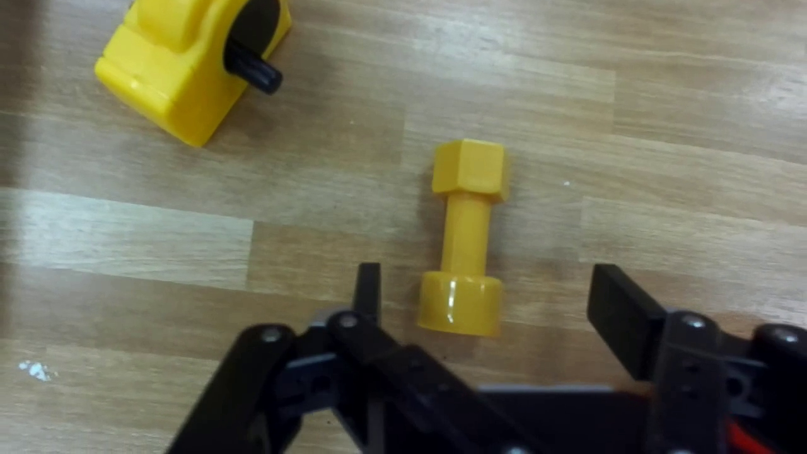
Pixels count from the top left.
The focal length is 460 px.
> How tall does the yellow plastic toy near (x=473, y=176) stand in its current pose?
1.0 inches
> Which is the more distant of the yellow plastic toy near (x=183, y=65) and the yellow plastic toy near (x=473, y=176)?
the yellow plastic toy near (x=473, y=176)
